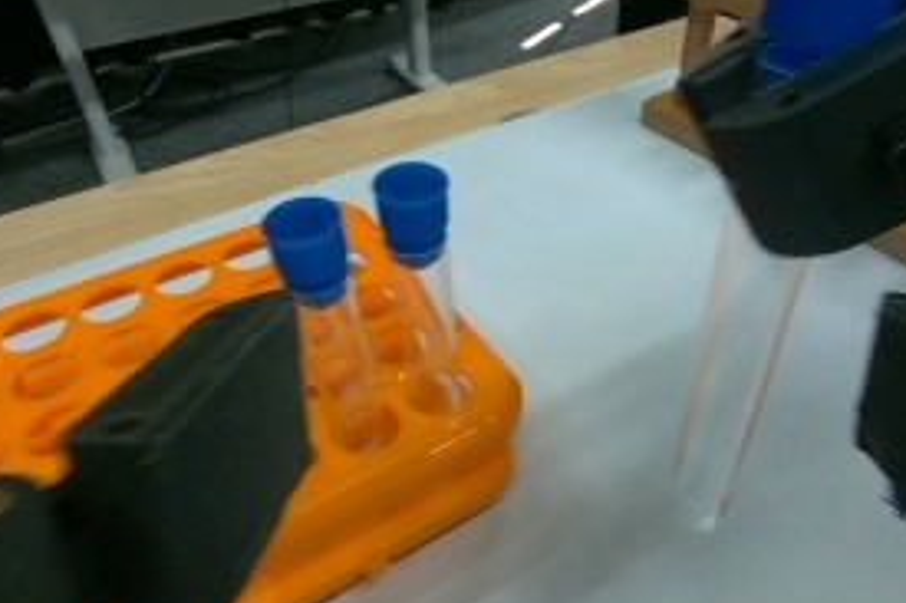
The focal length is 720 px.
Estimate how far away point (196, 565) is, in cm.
6.9
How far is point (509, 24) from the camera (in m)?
2.182
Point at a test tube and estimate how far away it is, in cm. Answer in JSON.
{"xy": [304, 238], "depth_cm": 13.9}
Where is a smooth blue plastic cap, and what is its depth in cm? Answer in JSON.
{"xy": [406, 186], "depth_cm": 15.3}
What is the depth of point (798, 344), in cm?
28.1
